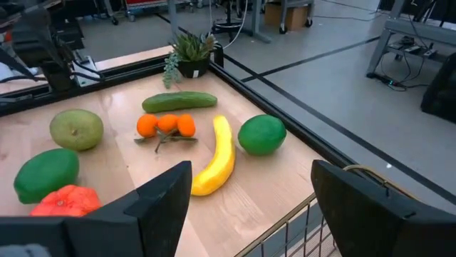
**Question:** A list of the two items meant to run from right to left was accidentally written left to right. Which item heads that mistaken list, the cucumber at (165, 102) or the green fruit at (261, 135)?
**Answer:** the cucumber

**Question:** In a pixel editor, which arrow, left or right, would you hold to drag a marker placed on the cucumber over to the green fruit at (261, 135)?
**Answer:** right

